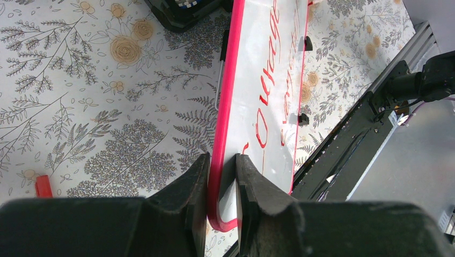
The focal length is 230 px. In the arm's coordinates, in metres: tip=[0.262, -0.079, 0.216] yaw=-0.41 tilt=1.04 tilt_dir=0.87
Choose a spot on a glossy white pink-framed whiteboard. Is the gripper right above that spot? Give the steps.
Glossy white pink-framed whiteboard: at (259, 100)
Spot straight below the gripper: (225, 159)
Gap right in the picture ≈ 0.037 m
Gap up in the picture ≈ 0.045 m
Picture right, in the arm's axes = (cos(yaw), sin(yaw)) = (cos(-0.41), sin(-0.41)) = (0.917, -0.399)
Picture up, in the arm's axes = (-sin(yaw), cos(yaw)) = (0.399, 0.917)
Move = gap right × picture right + gap up × picture up = 0.037 × (0.917, -0.399) + 0.045 × (0.399, 0.917) = (0.052, 0.027) m
New position = tip + move = (0.262, -0.079) + (0.052, 0.027) = (0.314, -0.052) m
Length of the move = √(0.052² + 0.027²) = 0.059 m
Lined up (within 0.02 m)? 0.059 ≥ 0.02, so no
